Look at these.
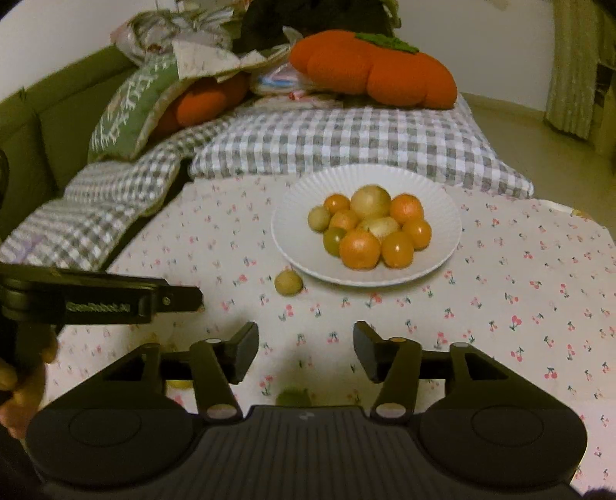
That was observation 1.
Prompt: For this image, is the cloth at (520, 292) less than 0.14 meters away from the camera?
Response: no

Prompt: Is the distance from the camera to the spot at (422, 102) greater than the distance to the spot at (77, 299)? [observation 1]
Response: yes

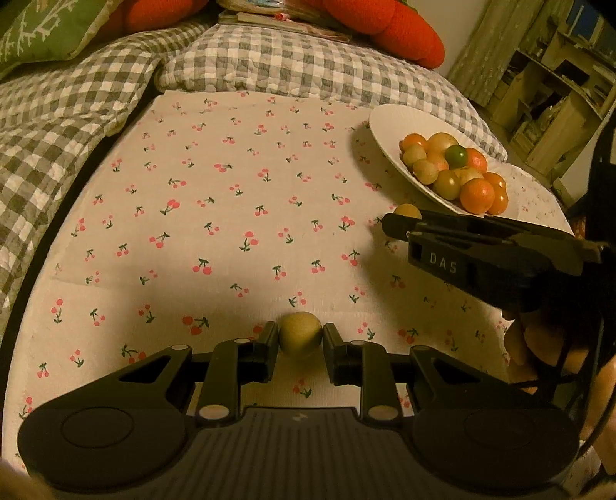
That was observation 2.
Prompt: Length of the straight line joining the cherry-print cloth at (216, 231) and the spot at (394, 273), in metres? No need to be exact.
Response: 0.15 meters

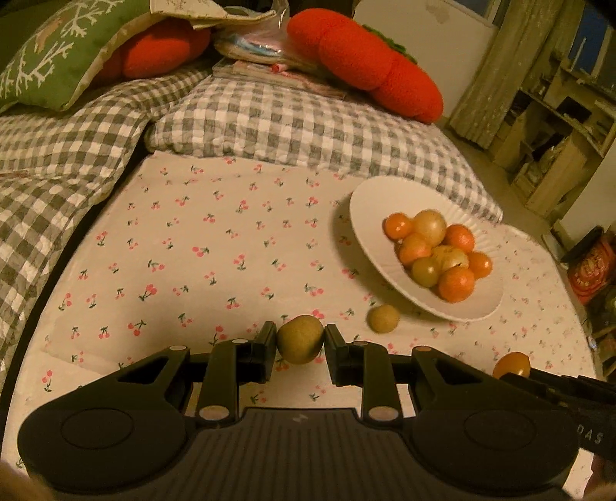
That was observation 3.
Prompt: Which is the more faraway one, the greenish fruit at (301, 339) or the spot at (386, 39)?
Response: the spot at (386, 39)

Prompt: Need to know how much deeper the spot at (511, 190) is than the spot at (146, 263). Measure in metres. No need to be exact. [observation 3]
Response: 1.35 meters

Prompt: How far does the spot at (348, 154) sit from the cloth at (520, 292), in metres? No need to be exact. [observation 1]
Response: 0.32 meters

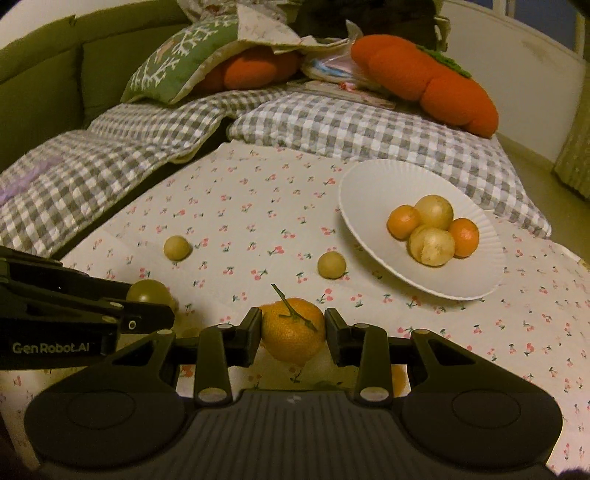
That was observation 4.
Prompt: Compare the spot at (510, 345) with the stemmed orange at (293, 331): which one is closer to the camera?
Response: the stemmed orange at (293, 331)

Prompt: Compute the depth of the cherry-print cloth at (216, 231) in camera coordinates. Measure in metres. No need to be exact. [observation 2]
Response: 0.22 meters

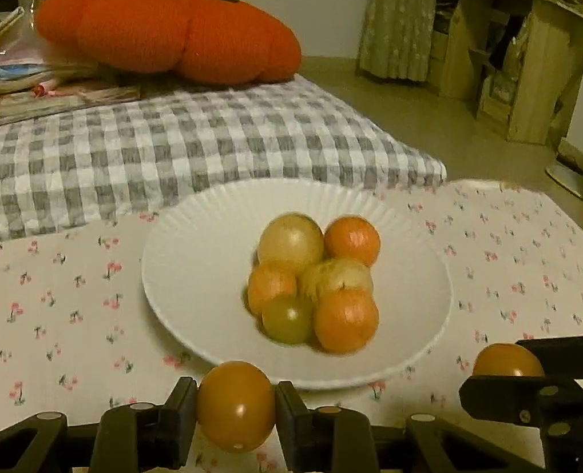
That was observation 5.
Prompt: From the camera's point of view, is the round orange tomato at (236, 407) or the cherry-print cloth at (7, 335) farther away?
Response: the cherry-print cloth

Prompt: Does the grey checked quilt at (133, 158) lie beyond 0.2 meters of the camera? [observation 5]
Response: yes

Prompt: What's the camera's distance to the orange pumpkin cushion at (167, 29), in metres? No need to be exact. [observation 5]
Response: 0.43 meters

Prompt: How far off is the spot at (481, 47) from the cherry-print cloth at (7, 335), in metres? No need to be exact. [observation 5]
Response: 2.55 meters

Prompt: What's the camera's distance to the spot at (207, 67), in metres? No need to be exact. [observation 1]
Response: 0.53 meters

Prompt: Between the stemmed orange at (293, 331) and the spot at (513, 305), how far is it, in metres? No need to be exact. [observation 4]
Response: 0.28 meters

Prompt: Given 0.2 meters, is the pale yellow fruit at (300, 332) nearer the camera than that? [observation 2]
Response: yes

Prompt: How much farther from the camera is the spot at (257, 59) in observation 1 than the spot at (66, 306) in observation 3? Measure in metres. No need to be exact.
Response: 0.50 meters

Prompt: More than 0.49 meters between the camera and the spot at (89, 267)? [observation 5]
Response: no

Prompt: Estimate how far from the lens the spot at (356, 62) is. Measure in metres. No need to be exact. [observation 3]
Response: 0.38 meters

